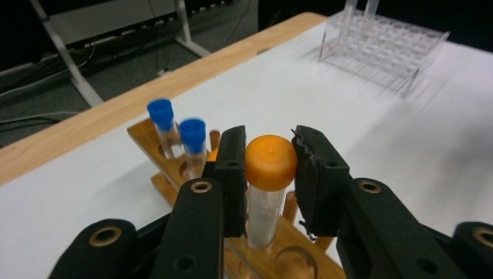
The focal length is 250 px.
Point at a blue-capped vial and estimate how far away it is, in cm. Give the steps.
Location: (159, 108)
Opposite edges: (157, 99), (176, 158)
Size in the image = sqrt((176 - 157)**2 + (158 - 99)**2) = 62 px
Real size ~ 4.5 cm
Depth = focal length * real size / size in the image = 250 * 4.5 / 62 = 18.1 cm
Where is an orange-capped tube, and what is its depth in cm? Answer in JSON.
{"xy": [271, 161], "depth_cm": 8.5}
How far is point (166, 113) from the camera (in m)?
0.169
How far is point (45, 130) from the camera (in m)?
0.360
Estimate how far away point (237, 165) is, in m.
0.076
